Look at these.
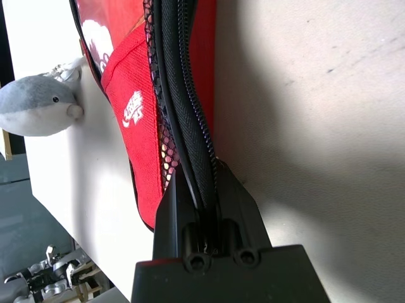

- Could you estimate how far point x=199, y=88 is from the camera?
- 12.7 centimetres
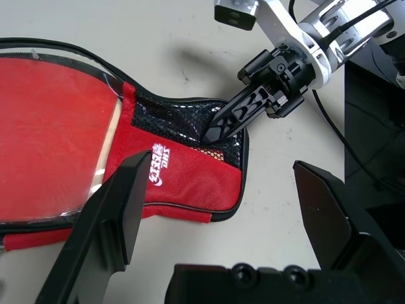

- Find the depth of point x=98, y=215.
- 7.8 centimetres
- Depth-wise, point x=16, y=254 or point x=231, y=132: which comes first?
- point x=16, y=254
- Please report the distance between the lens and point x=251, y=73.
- 24.2 centimetres
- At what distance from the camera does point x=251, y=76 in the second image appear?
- 24.5 centimetres
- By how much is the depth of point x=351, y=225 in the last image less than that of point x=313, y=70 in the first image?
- 2.6 centimetres
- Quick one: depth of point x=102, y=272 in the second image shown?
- 7.9 centimetres
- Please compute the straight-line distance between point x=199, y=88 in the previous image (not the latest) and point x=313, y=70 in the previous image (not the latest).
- 5.3 centimetres
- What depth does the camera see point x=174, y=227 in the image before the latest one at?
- 8.0 centimetres
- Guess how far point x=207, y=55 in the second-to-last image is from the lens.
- 12.9 centimetres
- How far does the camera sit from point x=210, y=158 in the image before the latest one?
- 9.6 centimetres
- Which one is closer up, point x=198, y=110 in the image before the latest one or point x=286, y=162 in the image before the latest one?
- point x=198, y=110 in the image before the latest one
